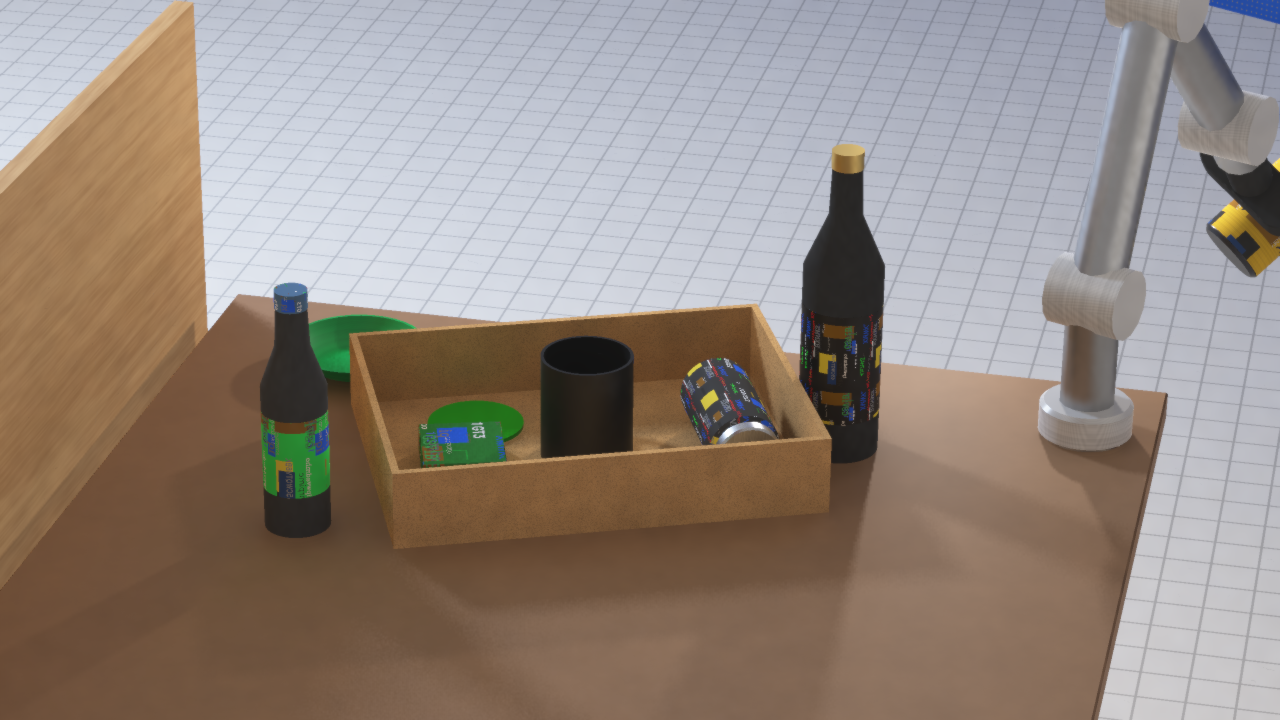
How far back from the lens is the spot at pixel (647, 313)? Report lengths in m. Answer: 3.55
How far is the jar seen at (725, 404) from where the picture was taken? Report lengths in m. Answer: 3.39
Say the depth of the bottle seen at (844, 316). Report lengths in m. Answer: 3.37
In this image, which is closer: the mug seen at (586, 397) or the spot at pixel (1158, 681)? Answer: mug seen at (586, 397)
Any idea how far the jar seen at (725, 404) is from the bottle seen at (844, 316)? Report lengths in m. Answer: 0.14
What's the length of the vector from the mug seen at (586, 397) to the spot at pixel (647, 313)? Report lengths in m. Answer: 0.21
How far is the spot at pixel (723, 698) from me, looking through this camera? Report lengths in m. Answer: 3.04
